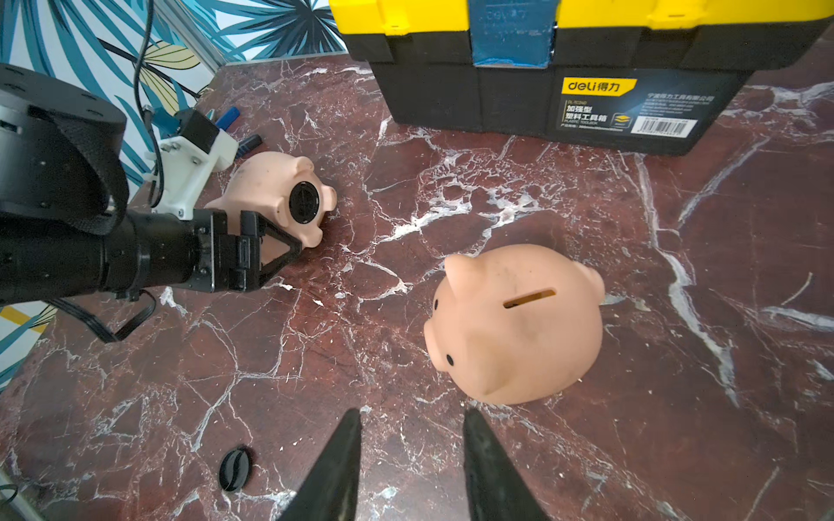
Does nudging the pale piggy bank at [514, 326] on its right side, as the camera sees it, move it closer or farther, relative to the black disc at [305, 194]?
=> closer
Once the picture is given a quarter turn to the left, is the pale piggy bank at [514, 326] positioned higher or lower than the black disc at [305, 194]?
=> higher
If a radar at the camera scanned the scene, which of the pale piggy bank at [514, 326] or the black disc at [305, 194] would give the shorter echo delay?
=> the pale piggy bank
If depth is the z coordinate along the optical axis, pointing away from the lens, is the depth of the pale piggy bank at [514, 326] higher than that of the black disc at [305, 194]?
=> no
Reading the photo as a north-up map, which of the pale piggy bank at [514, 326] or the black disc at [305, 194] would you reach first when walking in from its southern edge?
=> the pale piggy bank
